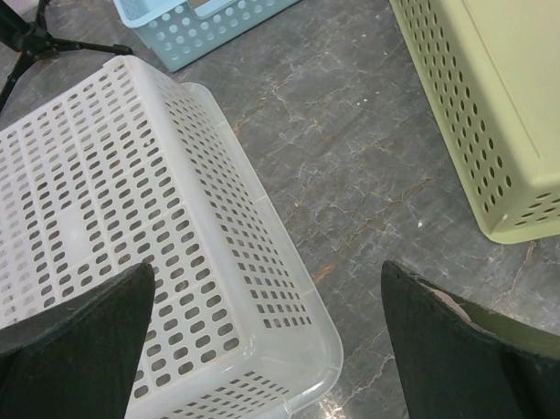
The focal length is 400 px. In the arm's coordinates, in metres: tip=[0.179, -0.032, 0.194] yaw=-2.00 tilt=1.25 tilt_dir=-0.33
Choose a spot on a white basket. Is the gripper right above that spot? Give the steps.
White basket: at (111, 184)
Spot straight below the gripper: (331, 319)
Offset right in the picture ~ -0.142 m
Offset up in the picture ~ 0.092 m
Picture right, in the arm's axes = (cos(yaw), sin(yaw)) = (cos(-2.00), sin(-2.00)) = (-0.416, -0.909)
Picture up, in the arm's axes = (-sin(yaw), cos(yaw)) = (0.909, -0.416)
Move = offset right * picture right + offset up * picture up = -0.142 * (-0.416, -0.909) + 0.092 * (0.909, -0.416) = (0.143, 0.091) m
Target = tip + move = (0.179, -0.032) + (0.143, 0.091) = (0.322, 0.059) m
Distance to move = sqrt(0.143**2 + 0.091**2) = 0.169 m
Lined up (within 0.02 m)? 0.169 >= 0.02, so no
